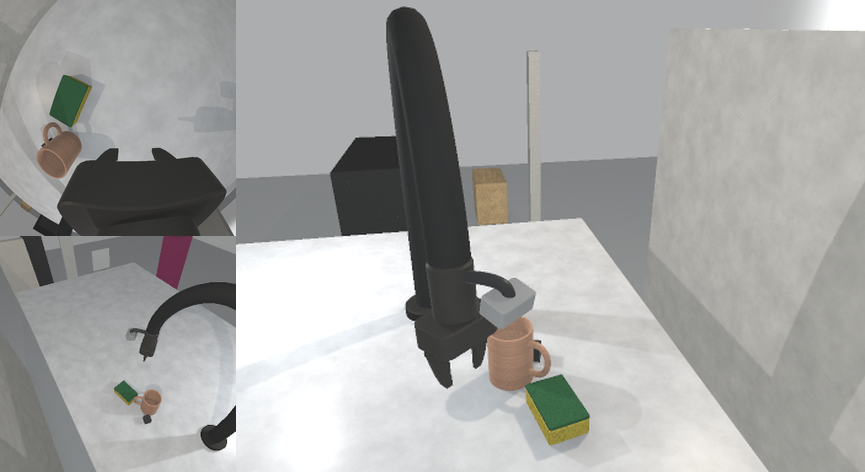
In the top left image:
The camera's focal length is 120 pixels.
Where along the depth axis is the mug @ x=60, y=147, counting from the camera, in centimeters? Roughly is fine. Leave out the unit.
20
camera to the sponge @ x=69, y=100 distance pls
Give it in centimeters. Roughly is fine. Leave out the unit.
22
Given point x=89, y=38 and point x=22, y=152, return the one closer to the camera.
point x=89, y=38
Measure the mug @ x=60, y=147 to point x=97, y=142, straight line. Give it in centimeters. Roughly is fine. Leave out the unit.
9
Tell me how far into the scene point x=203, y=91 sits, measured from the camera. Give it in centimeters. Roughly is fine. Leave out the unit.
23
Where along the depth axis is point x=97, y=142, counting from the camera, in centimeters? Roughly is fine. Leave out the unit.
27
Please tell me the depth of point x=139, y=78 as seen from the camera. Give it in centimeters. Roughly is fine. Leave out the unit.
23
